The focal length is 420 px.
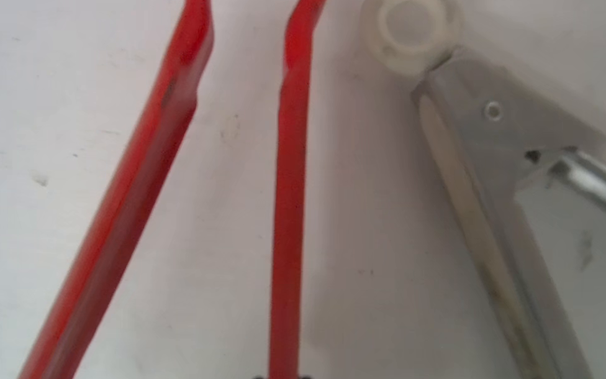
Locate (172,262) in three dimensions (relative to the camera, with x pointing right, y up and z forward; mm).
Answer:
(-37, -19, 118)

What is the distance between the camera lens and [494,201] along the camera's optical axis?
0.334 feet

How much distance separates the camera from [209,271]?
0.119 meters

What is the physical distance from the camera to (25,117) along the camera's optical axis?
116mm

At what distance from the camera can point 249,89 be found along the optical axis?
11.8cm

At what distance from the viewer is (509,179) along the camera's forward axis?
0.333ft

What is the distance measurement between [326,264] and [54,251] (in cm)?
7.8

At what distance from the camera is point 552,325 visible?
4.02 inches

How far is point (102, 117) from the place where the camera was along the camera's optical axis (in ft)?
0.383

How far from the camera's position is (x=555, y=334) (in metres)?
0.102

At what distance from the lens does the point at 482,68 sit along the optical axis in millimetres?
103

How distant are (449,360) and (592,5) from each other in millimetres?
101

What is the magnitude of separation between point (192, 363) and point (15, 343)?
0.168 feet

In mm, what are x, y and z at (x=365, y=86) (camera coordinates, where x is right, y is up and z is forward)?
(18, 28, 119)

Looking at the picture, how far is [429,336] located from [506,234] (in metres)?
0.036

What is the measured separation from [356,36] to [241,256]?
0.067 metres

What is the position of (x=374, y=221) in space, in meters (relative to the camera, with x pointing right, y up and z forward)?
(0.020, -0.008, 0.120)

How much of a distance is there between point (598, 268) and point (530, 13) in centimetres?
6.8
